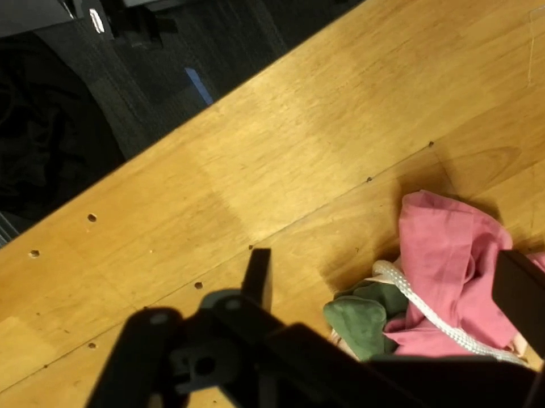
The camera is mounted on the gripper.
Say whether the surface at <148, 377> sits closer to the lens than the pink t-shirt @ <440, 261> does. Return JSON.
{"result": true}

